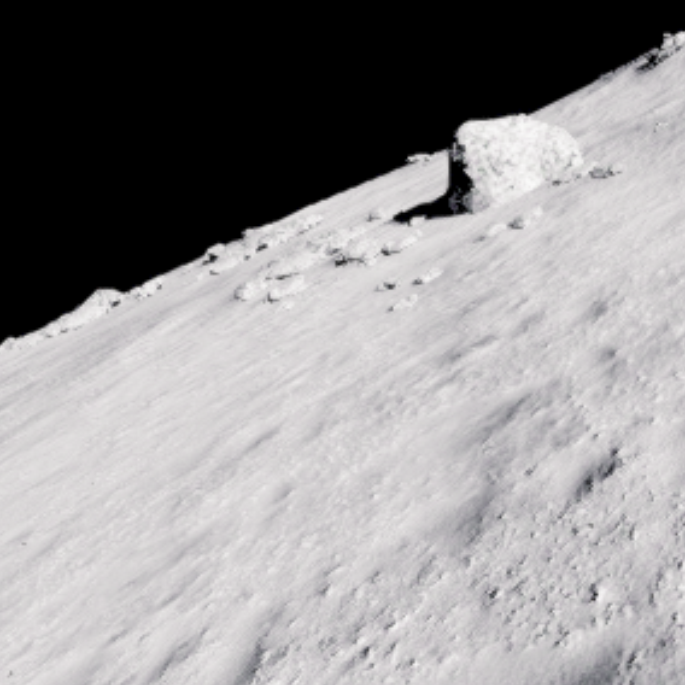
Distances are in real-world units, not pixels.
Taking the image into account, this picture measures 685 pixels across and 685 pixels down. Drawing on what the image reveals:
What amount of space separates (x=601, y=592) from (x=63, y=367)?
793 inches

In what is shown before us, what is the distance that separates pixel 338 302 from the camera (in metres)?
16.6

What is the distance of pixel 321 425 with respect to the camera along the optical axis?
36.6 ft

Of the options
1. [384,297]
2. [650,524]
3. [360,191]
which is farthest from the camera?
[360,191]

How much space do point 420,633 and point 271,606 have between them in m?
1.95

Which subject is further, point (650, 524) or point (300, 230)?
point (300, 230)

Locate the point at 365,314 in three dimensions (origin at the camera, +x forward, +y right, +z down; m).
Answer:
(14.98, 0.49, -0.62)

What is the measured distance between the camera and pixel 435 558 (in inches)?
277

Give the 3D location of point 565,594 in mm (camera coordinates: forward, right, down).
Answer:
(5679, 1582, 1697)

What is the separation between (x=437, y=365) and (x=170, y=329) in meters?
12.1

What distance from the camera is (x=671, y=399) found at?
7.13m

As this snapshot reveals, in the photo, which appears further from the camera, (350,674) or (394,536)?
(394,536)

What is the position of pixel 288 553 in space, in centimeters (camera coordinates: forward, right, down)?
(847, -49, 203)

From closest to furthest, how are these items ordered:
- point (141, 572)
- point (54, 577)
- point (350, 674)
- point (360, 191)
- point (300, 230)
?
point (350, 674)
point (141, 572)
point (54, 577)
point (300, 230)
point (360, 191)

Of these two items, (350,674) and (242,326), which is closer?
(350,674)

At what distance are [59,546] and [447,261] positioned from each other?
8373mm

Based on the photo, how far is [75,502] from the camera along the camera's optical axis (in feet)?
43.2

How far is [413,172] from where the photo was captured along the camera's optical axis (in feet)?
102

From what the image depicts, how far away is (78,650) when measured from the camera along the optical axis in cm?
902

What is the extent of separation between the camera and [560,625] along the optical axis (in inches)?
214

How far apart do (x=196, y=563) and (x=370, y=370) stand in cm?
399

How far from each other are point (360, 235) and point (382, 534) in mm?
14823

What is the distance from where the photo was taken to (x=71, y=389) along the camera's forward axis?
20.1 m
